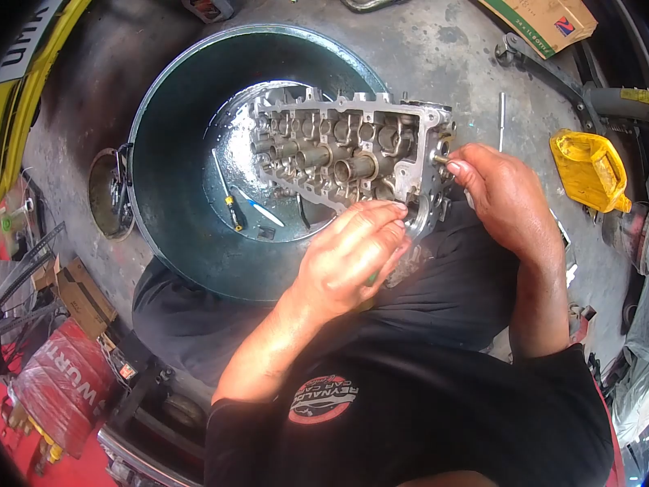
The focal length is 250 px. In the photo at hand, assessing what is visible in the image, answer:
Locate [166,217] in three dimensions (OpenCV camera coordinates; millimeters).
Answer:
(-395, -68, 529)

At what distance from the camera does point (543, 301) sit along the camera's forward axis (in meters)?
0.175

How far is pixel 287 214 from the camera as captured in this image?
68.1 cm

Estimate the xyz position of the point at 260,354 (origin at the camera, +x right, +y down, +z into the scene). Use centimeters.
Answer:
(-7.9, 13.4, 27.5)

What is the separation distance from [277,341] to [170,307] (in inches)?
8.79

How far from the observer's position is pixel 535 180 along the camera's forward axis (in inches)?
6.59

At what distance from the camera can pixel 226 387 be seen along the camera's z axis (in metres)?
0.285

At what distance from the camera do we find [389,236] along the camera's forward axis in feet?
0.649

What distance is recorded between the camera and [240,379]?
280mm

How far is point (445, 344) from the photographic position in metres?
0.322

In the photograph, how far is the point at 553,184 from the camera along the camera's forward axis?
571 millimetres

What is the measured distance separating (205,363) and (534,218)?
0.484 m

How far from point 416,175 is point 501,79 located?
2.158 feet

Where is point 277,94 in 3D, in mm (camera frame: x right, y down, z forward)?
(-107, -333, 480)

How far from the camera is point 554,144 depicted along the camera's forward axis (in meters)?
0.496

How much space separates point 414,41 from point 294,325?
0.743 m

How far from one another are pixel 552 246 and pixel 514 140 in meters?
0.632

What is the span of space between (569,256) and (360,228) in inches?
35.77
